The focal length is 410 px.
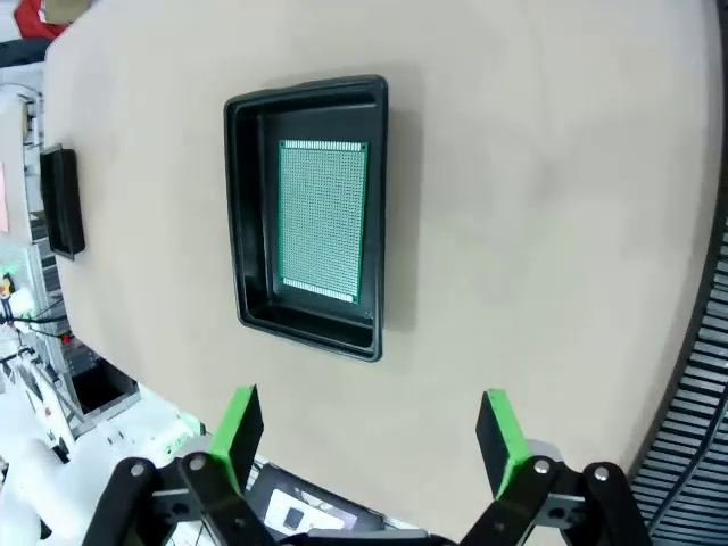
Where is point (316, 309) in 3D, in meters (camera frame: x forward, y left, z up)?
(0.334, 0.039, -0.022)

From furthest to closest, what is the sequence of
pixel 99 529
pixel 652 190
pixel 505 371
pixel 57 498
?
pixel 57 498 → pixel 505 371 → pixel 652 190 → pixel 99 529

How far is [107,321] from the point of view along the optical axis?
0.57 metres

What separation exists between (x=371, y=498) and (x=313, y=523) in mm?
288

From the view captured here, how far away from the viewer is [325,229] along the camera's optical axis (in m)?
0.31

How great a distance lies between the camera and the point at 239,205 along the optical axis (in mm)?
311

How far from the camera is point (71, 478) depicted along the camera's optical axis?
543mm

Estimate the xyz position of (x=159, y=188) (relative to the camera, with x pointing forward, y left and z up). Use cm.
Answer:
(40.4, 22.6, 10.5)

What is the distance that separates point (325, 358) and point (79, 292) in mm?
558

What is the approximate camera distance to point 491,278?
256 millimetres

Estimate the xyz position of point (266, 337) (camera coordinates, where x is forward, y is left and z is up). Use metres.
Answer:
(0.377, 0.093, -0.051)

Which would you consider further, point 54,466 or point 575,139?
point 54,466

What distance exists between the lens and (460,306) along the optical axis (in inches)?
10.74

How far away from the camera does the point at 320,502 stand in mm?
609

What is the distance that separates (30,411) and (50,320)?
5.029ft

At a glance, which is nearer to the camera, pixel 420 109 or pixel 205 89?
pixel 420 109

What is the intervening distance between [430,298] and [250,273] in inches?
5.99

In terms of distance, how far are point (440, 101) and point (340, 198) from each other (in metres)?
0.10

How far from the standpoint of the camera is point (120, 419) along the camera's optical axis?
0.70m

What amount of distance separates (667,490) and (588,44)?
0.974 ft

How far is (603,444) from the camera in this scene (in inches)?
9.54

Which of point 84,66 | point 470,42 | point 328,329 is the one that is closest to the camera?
point 470,42
